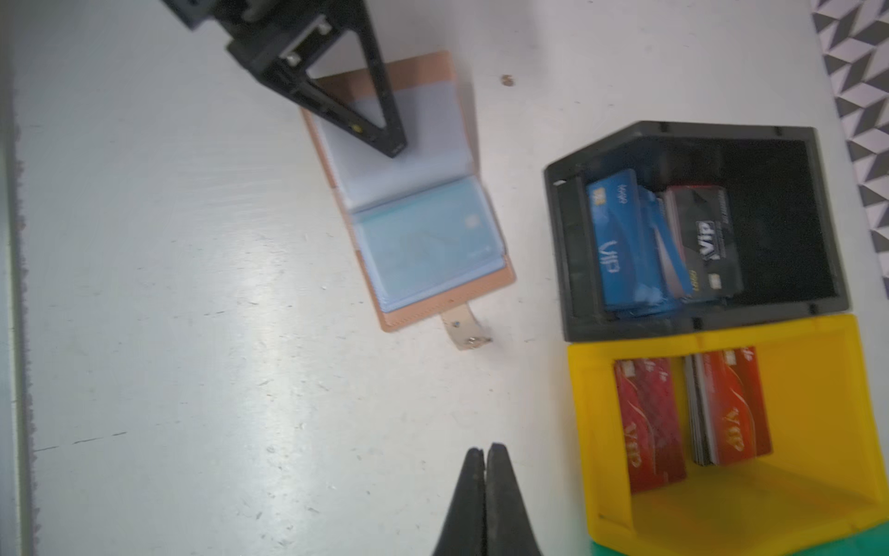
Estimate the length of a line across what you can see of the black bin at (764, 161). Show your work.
Physical size ≈ 12.4 cm
Edges: (681, 122), (707, 330)
Apparent size = √((707 − 681)² + (330 − 122)²) = 210 px
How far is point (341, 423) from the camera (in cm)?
21.2
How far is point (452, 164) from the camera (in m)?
0.244
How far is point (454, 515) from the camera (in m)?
0.068
